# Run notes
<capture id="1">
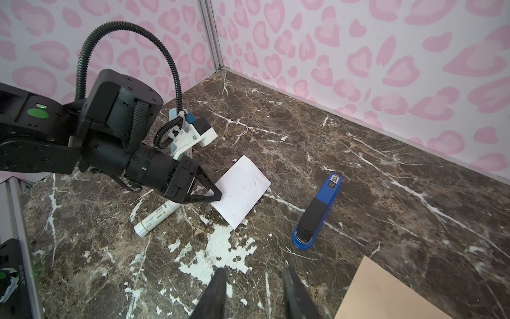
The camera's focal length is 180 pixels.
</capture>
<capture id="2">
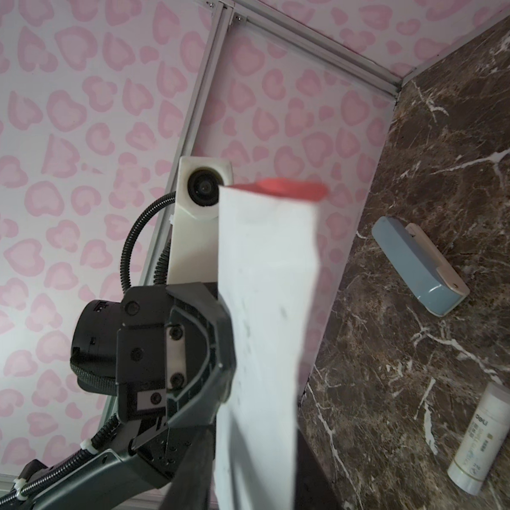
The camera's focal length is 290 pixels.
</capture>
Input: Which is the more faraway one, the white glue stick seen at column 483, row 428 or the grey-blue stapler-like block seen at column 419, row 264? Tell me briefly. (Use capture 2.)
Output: The grey-blue stapler-like block, by depth.
